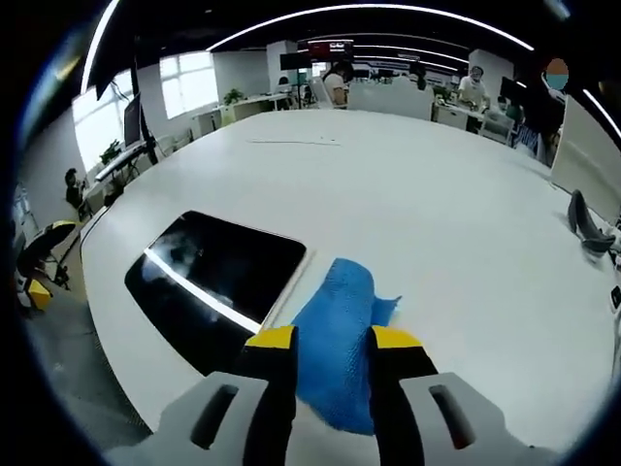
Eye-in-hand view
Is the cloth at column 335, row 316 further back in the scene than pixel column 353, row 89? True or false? False
